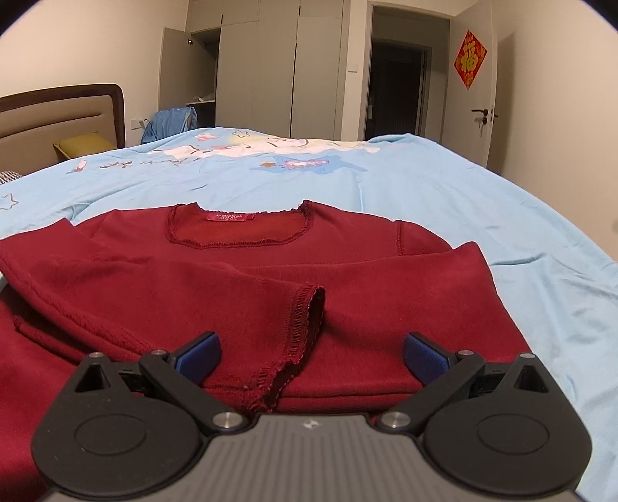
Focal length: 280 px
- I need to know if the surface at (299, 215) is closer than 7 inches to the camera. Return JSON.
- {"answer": false}
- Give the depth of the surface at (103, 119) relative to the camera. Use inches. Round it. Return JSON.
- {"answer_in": 59}
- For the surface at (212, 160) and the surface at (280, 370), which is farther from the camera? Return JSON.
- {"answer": "surface at (212, 160)"}
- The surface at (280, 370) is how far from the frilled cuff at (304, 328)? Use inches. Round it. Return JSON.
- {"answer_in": 1}
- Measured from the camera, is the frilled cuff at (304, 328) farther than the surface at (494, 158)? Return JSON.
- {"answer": false}
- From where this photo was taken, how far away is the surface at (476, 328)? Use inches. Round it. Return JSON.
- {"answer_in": 6}
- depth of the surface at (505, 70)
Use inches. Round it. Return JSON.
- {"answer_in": 66}
